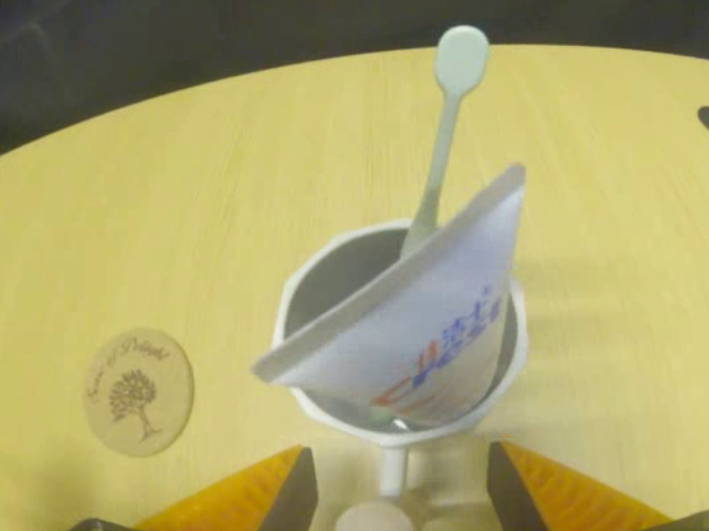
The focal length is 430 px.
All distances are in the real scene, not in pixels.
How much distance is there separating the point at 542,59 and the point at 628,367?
31.8cm

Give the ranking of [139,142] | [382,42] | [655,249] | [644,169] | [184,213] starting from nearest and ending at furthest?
[655,249]
[644,169]
[184,213]
[139,142]
[382,42]

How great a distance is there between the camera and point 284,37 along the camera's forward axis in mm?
431

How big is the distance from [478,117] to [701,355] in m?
0.240

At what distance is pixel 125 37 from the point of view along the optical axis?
41.5 centimetres

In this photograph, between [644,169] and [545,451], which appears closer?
[545,451]

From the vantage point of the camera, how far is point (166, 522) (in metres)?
0.085

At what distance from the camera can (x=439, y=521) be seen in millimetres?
159

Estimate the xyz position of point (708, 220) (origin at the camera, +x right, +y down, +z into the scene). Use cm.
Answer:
(23.1, -3.6, 20.4)

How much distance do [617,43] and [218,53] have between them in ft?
1.641

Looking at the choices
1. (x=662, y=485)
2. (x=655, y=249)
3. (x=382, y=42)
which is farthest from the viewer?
(x=382, y=42)

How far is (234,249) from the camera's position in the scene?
0.861ft

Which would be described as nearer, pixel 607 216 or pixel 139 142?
pixel 607 216

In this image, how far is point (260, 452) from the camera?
0.192 metres

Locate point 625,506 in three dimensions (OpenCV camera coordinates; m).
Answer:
(0.070, 0.074, 0.077)

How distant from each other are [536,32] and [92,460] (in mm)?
618

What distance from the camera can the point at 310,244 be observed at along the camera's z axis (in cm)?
25.3

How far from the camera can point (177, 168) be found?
0.320 metres

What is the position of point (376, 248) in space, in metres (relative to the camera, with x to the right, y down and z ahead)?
(0.007, -0.007, 0.143)

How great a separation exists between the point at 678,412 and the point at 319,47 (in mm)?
522

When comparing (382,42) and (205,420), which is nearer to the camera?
(205,420)

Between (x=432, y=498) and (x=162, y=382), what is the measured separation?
0.162 metres

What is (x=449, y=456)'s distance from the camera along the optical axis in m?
0.175
